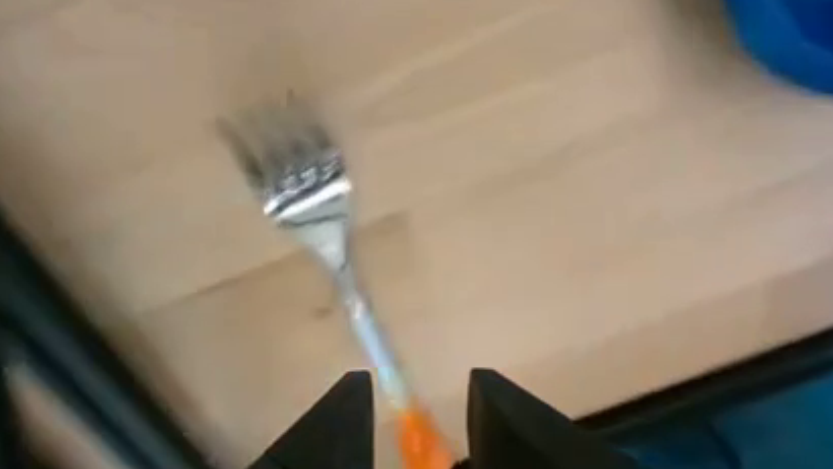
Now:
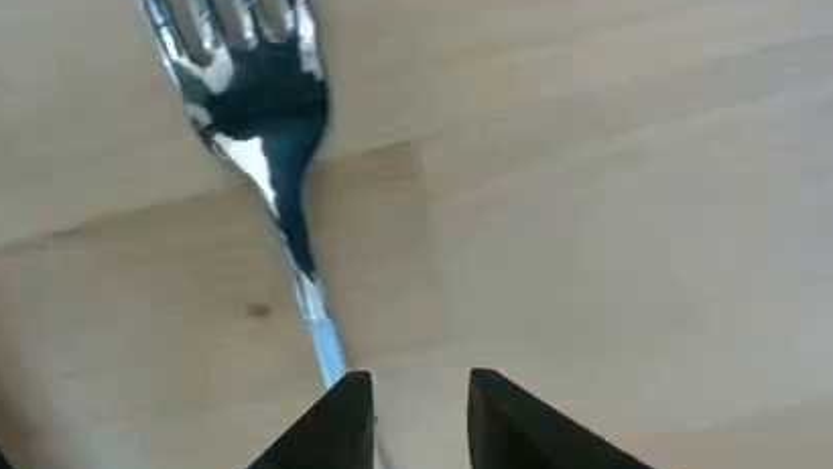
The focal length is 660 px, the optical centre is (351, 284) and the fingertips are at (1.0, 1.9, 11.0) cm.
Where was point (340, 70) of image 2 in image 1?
[356, 184]
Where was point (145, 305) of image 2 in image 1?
[252, 321]
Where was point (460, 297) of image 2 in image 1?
[444, 288]
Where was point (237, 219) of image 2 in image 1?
[302, 267]
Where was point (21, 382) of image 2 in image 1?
[185, 375]
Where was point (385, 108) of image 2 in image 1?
[382, 198]
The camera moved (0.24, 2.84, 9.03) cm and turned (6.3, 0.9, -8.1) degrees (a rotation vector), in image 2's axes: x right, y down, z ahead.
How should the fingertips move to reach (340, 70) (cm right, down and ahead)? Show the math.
In image 1: (356, 184)
Lens distortion: small
Corrected for the turn = (356, 184) rotated by (-6.3, -0.9, 8.1) degrees = (354, 258)
Shift in y = 258 - 70 = 188 px
Pixels from centre = 258 - 284 = -26 px
Depth = (focal length * move down - pixels from centre * move ahead) / shift = (660 * 2.84 - (-26) * 9.03) / 188 = (1874.4 - (-234.78)) / 188 = 2109.18 / 188 = 11.2 cm
Right of the camera = (x - centre x) * depth / focal length = (340 - 351) * 11.2 / 660 = -0.2 cm
Down from the camera = (y - centre y) * depth / focal length = (70 - 284) * 11.2 / 660 = -3.6 cm
From the fingertips = (right, down, depth) - fingertips = (-0.2, -3.6, 11.2) - (1.0, 1.9, 11.0) = (-1.2, -5.5, 0.2) cm
If I closed now, would that point be between the fingertips? no
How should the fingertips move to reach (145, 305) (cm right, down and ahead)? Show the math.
In image 1: (252, 321)
Lens distortion: small
Corrected for the turn = (252, 321) rotated by (-6.3, -0.9, 8.1) degrees = (231, 379)
Shift in x = 231 - 145 = 86 px
Pixels from centre = 231 - 351 = -120 px
Depth = (focal length * move right - pixels from centre * move ahead) / shift = (660 * 0.24 - (-120) * 9.03) / 86 = (158.4 - (-1083.6)) / 86 = 1242 / 86 = 14.4 cm
Right of the camera = (x - centre x) * depth / focal length = (145 - 351) * 14.4 / 660 = -4.5 cm
Down from the camera = (y - centre y) * depth / focal length = (305 - 284) * 14.4 / 660 = 0.5 cm
From the fingertips = (right, down, depth) - fingertips = (-4.5, 0.5, 14.4) - (1.0, 1.9, 11.0) = (-5.5, -1.4, 3.4) cm
If I closed now, would that point be between the fingertips? no
